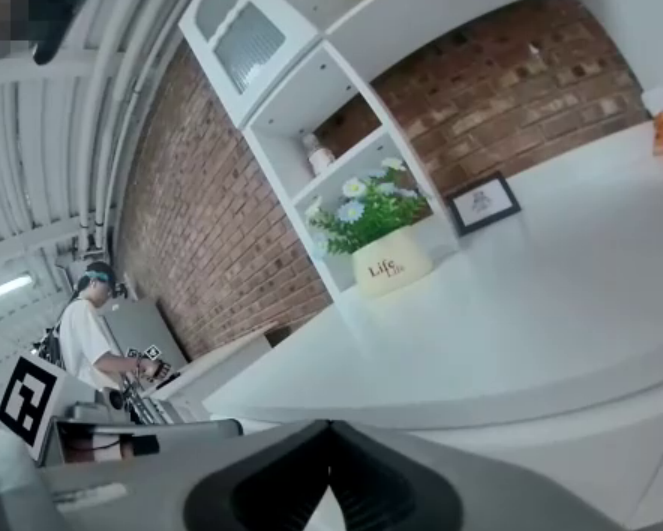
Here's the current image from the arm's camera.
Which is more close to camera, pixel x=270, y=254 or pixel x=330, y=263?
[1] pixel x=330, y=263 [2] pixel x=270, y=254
1
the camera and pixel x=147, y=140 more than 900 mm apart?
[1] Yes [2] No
1
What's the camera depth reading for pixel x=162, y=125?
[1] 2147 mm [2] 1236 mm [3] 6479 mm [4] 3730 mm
2
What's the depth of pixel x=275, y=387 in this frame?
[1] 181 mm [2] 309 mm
1
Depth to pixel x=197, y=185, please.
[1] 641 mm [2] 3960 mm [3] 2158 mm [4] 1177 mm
4
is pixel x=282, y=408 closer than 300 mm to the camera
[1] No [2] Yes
2
